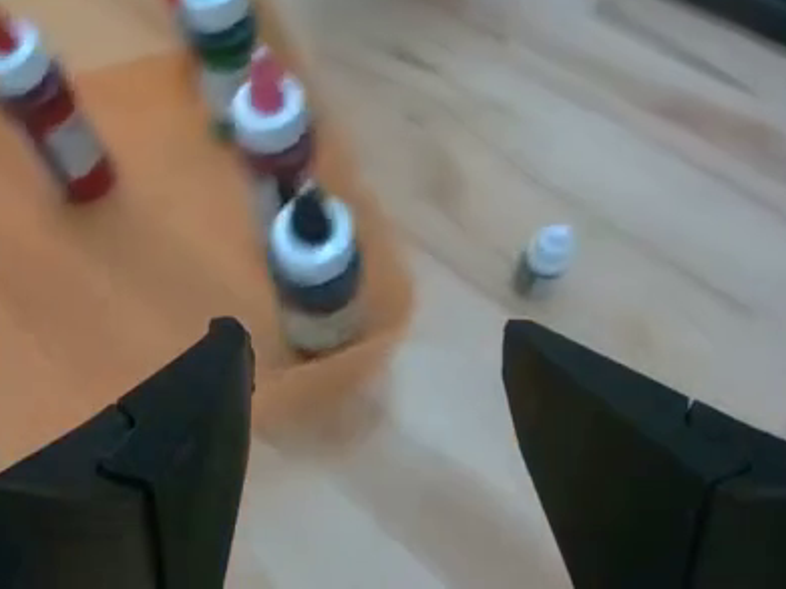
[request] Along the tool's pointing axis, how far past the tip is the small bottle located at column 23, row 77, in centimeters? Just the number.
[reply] 18.3
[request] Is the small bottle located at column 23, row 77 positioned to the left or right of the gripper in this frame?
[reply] left
